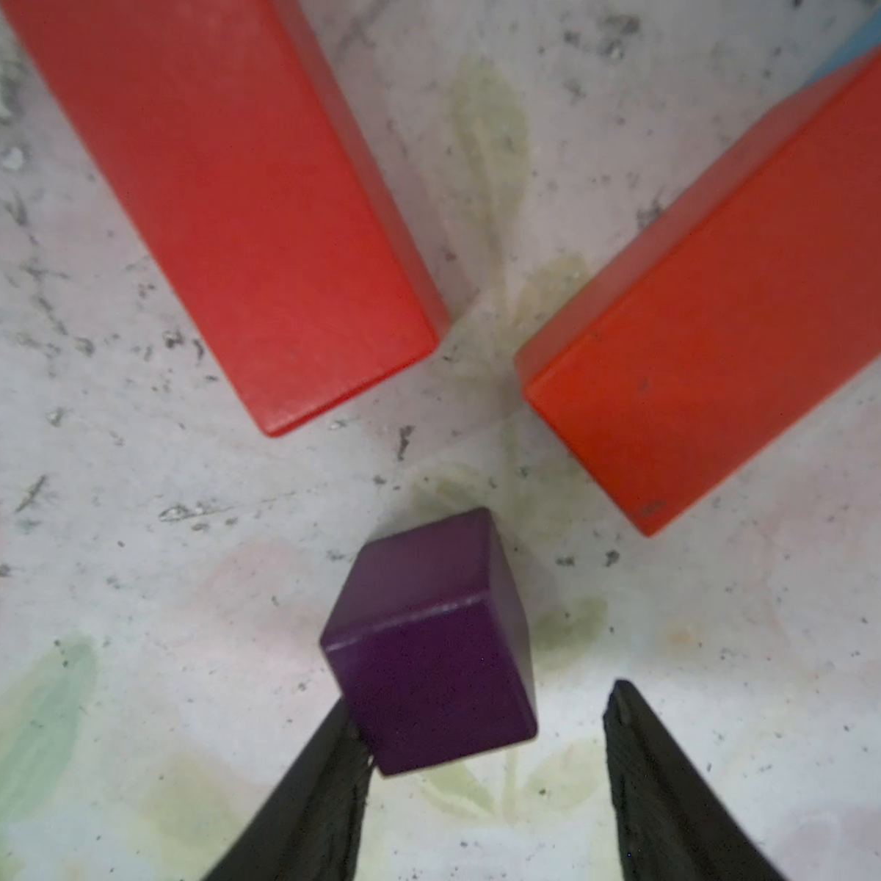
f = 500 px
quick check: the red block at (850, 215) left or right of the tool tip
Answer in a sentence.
In this image, the red block at (850, 215) sits on the gripper's right.
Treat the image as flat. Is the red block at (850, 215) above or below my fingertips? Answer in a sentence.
In the image, the red block at (850, 215) is above the fingertips.
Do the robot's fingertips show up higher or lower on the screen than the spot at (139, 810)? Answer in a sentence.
The robot's fingertips are higher in the photo.
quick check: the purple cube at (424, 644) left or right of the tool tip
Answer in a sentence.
In this image, the purple cube at (424, 644) sits on the gripper's left.
